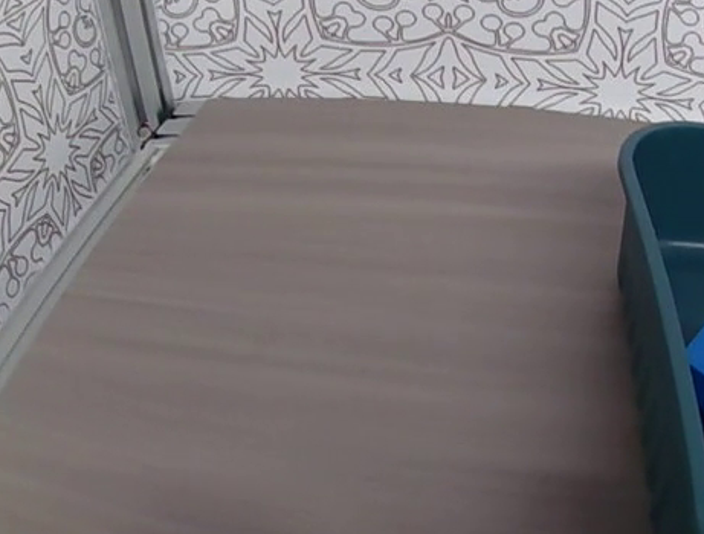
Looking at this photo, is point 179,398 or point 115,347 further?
point 115,347

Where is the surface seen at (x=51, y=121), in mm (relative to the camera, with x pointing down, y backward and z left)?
(-98, -376, 193)

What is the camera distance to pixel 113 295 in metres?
0.290

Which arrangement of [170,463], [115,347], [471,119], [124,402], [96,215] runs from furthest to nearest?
[471,119]
[96,215]
[115,347]
[124,402]
[170,463]

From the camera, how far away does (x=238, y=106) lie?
1.454 feet

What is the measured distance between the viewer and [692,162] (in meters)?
0.264

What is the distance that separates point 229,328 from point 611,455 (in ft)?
0.535

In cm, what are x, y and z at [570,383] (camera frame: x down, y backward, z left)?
(4.4, -23.9, -8.6)

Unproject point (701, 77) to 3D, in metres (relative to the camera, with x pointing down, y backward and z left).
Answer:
(-0.141, -0.394, -0.251)

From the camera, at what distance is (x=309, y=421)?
231mm

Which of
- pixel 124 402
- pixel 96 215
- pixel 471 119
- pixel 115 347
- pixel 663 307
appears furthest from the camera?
pixel 471 119

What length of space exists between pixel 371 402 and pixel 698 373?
121 mm

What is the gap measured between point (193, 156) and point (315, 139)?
0.076m

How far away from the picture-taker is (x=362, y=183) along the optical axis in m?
0.353

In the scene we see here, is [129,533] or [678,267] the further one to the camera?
[678,267]

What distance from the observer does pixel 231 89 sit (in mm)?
476

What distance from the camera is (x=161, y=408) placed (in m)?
0.238

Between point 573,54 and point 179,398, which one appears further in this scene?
point 573,54

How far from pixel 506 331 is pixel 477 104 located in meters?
0.235

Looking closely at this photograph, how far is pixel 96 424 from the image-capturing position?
23.1cm

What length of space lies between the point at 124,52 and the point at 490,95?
272 mm

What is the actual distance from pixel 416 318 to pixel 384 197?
3.67 inches

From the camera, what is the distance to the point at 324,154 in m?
0.380
